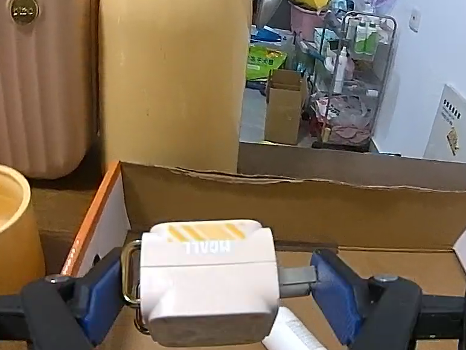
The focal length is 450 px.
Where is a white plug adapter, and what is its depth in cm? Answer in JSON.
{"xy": [207, 291], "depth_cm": 13.1}
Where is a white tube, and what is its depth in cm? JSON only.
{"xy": [297, 349], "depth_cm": 25.4}
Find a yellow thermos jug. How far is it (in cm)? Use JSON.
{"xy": [178, 33], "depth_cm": 35.5}
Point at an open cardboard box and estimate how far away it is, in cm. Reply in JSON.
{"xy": [303, 206], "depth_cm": 36.4}
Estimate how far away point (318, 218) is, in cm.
36.9
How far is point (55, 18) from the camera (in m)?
0.339
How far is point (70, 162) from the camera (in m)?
0.408
